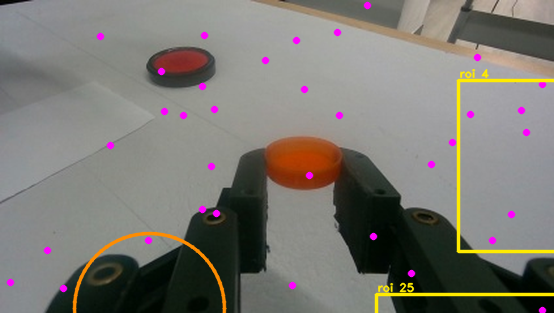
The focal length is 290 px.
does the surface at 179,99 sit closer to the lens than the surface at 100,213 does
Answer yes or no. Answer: no
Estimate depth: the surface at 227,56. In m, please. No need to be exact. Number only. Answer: 0.33
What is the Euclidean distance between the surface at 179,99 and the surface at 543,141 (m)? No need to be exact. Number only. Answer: 0.31
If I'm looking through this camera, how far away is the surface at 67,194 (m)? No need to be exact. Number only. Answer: 0.18
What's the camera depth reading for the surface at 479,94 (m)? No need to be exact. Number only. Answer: 0.28
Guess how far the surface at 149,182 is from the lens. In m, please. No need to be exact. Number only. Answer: 0.19
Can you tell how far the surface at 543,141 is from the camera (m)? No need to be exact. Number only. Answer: 0.23
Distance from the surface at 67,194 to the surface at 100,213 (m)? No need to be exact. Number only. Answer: 0.03
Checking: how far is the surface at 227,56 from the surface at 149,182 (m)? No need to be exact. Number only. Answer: 0.20
